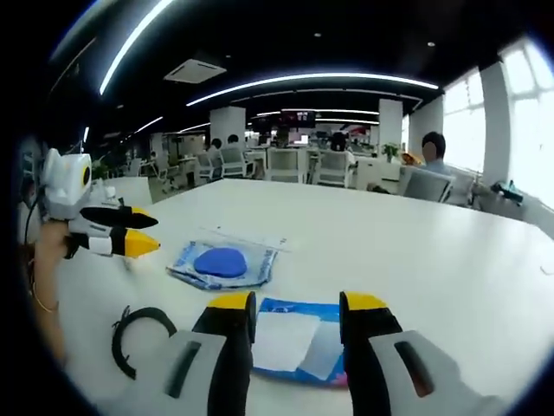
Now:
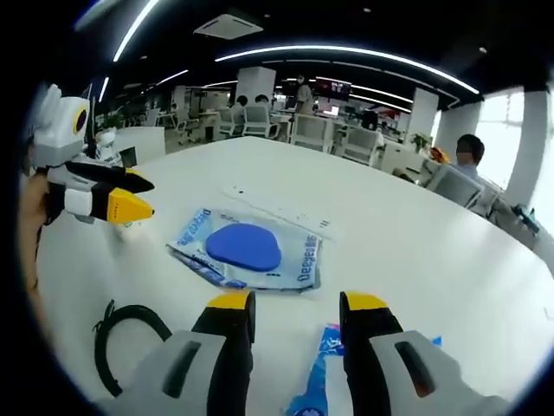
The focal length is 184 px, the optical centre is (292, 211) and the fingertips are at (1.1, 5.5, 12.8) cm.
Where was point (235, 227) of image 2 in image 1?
[214, 251]
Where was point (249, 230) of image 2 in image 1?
[224, 251]
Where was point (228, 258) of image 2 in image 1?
[209, 271]
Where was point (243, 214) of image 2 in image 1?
[219, 242]
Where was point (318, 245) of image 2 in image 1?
[273, 255]
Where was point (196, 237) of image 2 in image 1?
[186, 261]
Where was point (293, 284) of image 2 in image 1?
[255, 282]
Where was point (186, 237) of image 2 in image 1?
[180, 262]
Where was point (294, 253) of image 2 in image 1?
[256, 262]
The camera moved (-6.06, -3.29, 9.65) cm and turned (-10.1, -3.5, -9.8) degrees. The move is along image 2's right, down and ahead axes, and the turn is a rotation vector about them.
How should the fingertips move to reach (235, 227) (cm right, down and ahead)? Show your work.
Same point in image 1: (214, 251)
Lens distortion: too large to triangulate
Estimated depth ≈ 27.8 cm
Right of the camera ≈ -8.8 cm
Down from the camera ≈ 2.5 cm
Offset = (right, down, depth) - fingertips = (-8.8, 2.5, 27.8) - (1.1, 5.5, 12.8) = (-9.9, -3.0, 15.0) cm
Would the fingertips close on that exact spot? no
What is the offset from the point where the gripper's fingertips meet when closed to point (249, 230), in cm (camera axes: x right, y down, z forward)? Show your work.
Same point in image 1: (224, 251)
Lens distortion: too large to triangulate
Estimated depth ≈ 27.6 cm
Right of the camera = (x - centre x) * depth / focal length = (249 - 292) * 27.6 / 184 = -6.5 cm
Down from the camera = (y - centre y) * depth / focal length = (230 - 211) * 27.6 / 184 = 2.9 cm
Offset = (right, down, depth) - fingertips = (-6.5, 2.9, 27.6) - (1.1, 5.5, 12.8) = (-7.6, -2.6, 14.8) cm
Would the fingertips close on that exact spot? no
